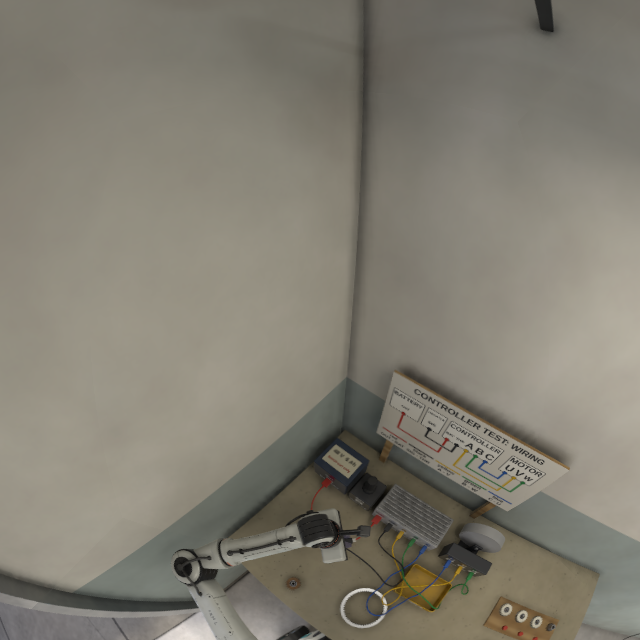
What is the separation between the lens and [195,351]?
40.4 cm

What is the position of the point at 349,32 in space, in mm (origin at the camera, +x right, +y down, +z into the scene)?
(49, -479, 318)

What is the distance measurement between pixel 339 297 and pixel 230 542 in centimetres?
58.4

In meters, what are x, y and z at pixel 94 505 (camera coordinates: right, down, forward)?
(-0.391, 0.322, 0.327)

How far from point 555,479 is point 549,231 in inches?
21.83

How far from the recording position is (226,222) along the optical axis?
0.354 metres

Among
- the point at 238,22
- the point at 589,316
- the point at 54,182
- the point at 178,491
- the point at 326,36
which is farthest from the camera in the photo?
the point at 178,491

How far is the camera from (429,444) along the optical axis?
0.711m

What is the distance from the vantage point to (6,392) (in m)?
0.186

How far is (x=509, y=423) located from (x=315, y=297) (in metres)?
0.523

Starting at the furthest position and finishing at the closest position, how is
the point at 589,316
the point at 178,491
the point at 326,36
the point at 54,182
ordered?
the point at 178,491 > the point at 589,316 > the point at 326,36 > the point at 54,182

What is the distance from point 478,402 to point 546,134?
55.1 centimetres

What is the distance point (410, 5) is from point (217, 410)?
787 millimetres

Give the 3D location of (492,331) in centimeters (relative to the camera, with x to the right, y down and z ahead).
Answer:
(32.5, 2.2, 48.6)

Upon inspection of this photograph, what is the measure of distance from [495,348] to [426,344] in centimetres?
16.0

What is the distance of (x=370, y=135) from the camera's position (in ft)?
1.500

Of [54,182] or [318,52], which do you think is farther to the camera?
[318,52]

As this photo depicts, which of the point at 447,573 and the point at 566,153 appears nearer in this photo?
the point at 566,153

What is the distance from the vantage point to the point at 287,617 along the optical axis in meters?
0.953

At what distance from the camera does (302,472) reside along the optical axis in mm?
931

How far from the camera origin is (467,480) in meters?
0.669

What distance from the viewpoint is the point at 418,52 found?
309mm
